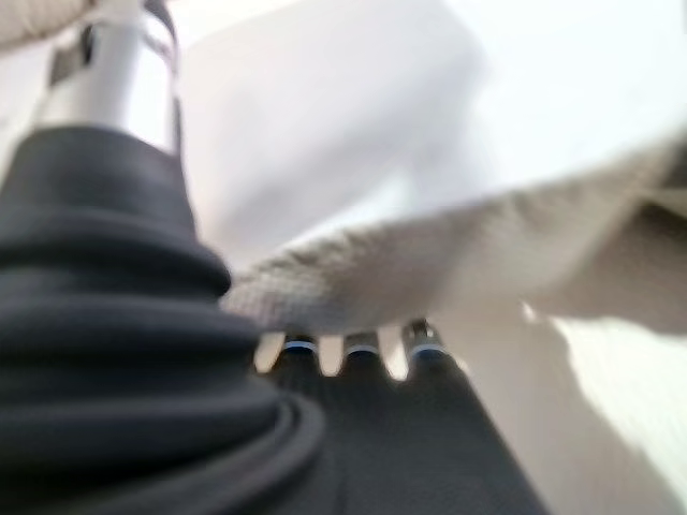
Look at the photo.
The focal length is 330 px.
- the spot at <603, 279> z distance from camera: 10 inches
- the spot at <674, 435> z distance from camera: 10 inches
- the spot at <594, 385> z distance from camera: 10 inches
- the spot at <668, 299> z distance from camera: 10 inches
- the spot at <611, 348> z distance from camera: 10 inches
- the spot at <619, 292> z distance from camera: 10 inches
